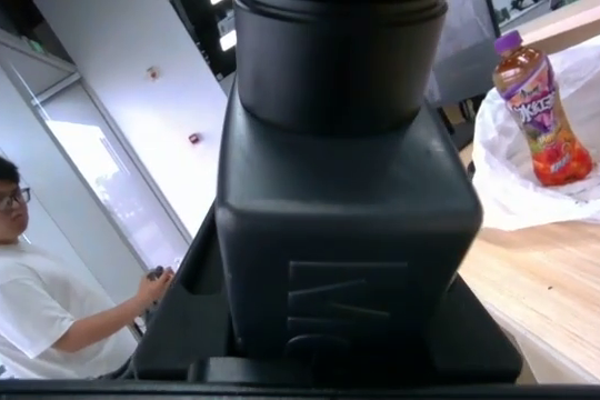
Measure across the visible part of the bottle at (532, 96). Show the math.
Physical size ≈ 21.1 cm
Opposite edges: (505, 36), (571, 182)
Size in the image = √((571 − 505)² + (182 − 36)²) = 160 px
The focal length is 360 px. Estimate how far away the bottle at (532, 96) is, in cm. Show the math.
Depth = focal length × physical size / size in the image = 360 × 21.1 / 160 = 47.5 cm
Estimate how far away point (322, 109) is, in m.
0.057
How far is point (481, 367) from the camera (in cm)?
6.5
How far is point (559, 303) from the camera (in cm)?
32.9
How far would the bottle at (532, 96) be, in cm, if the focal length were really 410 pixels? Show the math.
Depth = focal length × physical size / size in the image = 410 × 21.1 / 160 = 54.1 cm
